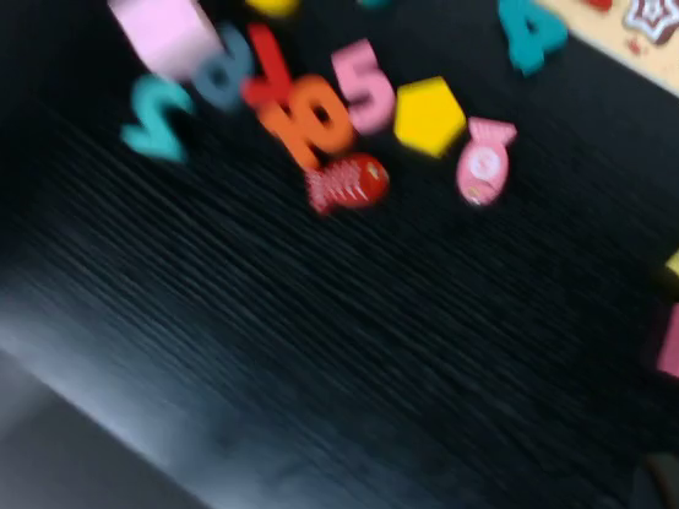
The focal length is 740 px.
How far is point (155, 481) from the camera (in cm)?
40.3
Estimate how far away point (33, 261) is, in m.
0.405
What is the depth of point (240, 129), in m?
0.390
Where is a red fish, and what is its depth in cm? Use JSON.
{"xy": [352, 183], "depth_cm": 37.2}
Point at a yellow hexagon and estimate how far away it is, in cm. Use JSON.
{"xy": [429, 119], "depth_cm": 37.0}
